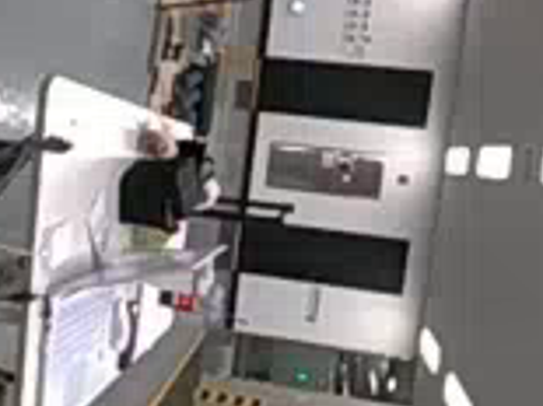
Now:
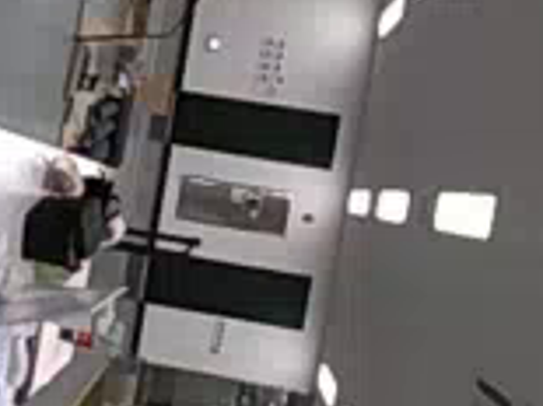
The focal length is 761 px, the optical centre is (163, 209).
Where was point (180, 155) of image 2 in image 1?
[267, 122]
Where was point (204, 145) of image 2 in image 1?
[292, 110]
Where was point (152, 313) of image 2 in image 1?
[246, 282]
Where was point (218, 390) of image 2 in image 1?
[317, 358]
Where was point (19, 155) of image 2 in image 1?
[112, 117]
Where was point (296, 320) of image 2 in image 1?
[394, 285]
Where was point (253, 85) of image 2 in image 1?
[340, 46]
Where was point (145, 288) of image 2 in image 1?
[238, 258]
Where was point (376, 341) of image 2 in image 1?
[481, 303]
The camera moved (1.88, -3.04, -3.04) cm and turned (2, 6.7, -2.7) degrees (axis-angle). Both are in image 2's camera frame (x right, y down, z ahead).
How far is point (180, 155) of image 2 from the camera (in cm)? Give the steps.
Match in image 1: (267, 122)
Lens distortion: small
Without the rotation = (267, 122) rotated by (-2, -6.7, 2.7) degrees = (181, 152)
Parallax in y = 152 - 155 = -3 px, too small to triangulate
Depth by eye ≈ 947.5 cm
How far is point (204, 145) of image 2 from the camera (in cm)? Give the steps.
Match in image 1: (292, 110)
Lens distortion: small
Without the rotation = (292, 110) rotated by (-2, -6.7, 2.7) degrees = (205, 142)
Parallax in y = 142 - 145 = -3 px, too small to triangulate
Depth by eye ≈ 946.5 cm
